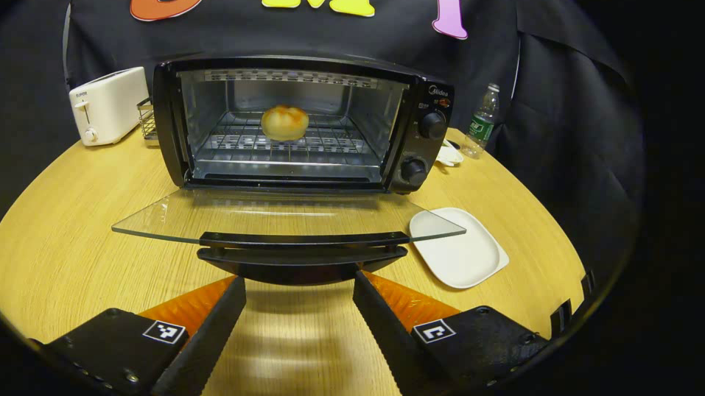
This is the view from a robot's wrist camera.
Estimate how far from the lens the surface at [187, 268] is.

17.1 cm

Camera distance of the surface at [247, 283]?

18.1 cm

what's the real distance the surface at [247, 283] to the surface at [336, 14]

68.7 cm

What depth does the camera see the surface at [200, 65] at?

14.0 cm

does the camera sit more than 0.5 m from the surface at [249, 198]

no

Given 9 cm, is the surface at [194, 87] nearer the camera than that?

no

